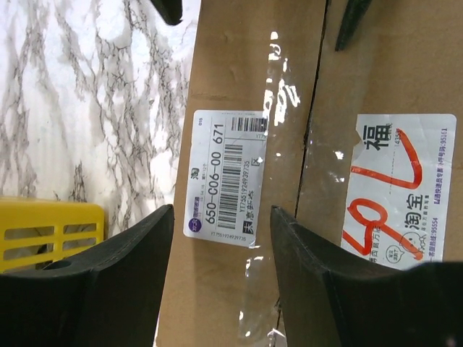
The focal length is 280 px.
how far is the hand from the printed label at pixel 228,140 at the finger tips
Roughly is fine.
=> About 4 cm.
